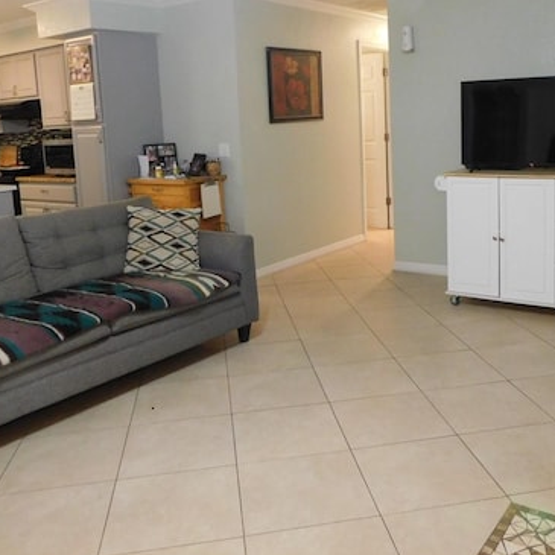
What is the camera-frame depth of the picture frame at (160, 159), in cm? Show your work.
Edge pixels: (143, 153), (177, 153)
Actual span parallel to the image plane ~ 28.9 cm
Apparent span = 177 - 143 = 34 px
Focal length ~ 620 px
Depth = focal length * actual span / apparent span = 620 * 28.9 / 34 = 527.0 cm
